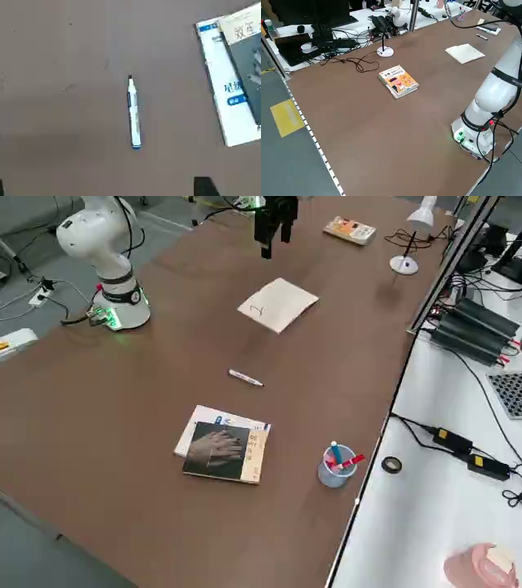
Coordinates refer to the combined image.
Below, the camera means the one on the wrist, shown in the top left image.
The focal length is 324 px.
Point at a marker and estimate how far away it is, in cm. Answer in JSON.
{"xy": [133, 112], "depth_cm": 59.6}
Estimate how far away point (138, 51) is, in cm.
60.0
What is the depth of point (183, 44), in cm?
60.2
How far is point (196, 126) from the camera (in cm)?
60.6
